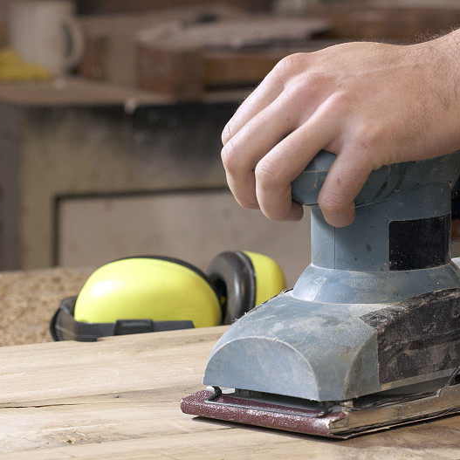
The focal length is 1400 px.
distance from camera to the black ear cushion at pixel (233, 284): 1038 millimeters
direct distance the black ear cushion at pixel (233, 284)–the ear muff cup at pixel (138, 299): 92 millimeters
real distance the ear muff headband at pixel (102, 329) to the power sander at pixel (398, 307): 283 millimeters
the ear muff cup at pixel (138, 299) length: 111 millimeters
camera depth of the power sander at pixel (398, 307): 753 millimeters
